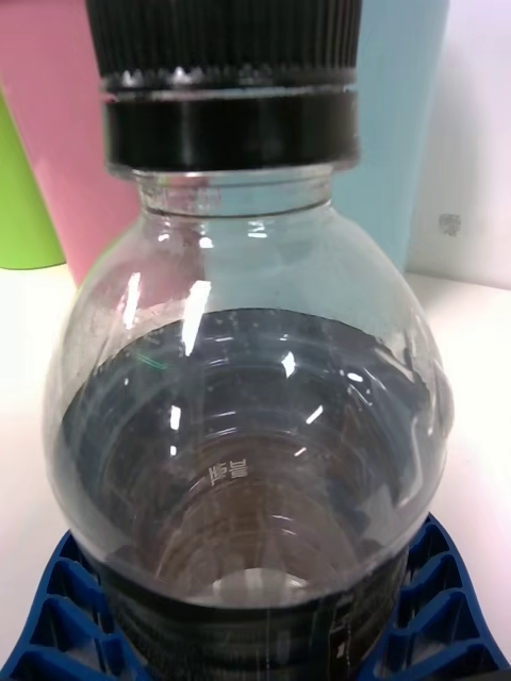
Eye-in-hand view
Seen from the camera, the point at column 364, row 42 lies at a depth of 187 mm.
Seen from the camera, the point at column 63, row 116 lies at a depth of 297 mm.
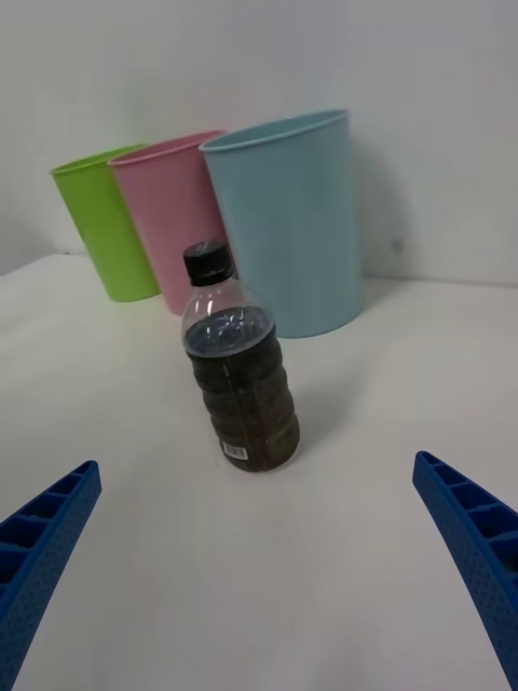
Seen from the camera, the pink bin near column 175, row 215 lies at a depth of 550 mm.
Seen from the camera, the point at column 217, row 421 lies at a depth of 329 mm.
